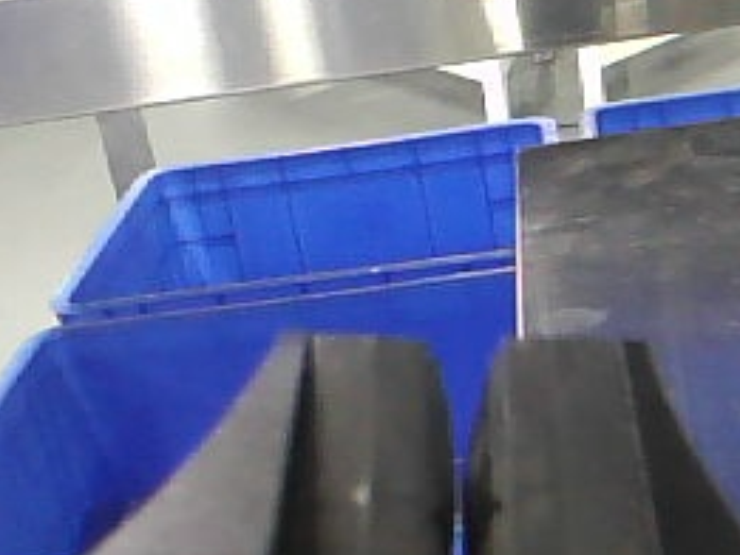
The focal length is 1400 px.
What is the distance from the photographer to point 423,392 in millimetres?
112

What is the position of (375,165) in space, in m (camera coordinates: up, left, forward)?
(0.121, -0.006, 1.499)

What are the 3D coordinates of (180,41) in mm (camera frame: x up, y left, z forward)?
(103, 83, 605)

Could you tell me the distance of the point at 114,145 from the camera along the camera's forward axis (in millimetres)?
1426

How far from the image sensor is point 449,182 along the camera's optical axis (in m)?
1.513

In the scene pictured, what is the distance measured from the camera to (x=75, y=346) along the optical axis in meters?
1.124

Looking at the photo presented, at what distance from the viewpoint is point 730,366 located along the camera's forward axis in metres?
0.429

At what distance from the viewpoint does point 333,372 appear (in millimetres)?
112

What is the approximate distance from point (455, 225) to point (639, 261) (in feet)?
3.353

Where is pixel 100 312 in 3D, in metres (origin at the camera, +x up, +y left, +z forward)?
(-0.028, 0.218, 1.154)

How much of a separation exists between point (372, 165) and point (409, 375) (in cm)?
139.0

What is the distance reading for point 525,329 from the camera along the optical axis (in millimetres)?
474

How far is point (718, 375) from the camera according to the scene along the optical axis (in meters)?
0.427

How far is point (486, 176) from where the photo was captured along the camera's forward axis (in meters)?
1.517

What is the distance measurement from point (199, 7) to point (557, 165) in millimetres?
169

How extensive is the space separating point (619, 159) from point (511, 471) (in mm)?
502
